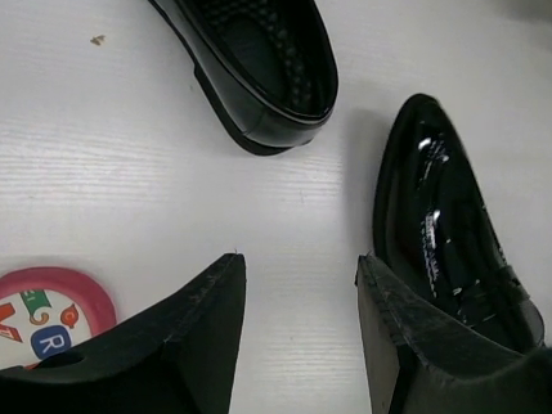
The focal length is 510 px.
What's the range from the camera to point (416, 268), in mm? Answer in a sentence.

I'd estimate 352mm.

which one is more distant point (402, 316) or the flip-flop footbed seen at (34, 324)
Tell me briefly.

Probably the flip-flop footbed seen at (34, 324).

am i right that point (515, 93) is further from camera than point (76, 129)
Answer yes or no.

yes

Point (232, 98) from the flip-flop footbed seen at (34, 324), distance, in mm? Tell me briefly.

approx 186mm

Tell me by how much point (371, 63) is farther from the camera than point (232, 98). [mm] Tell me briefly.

Estimated 88mm.

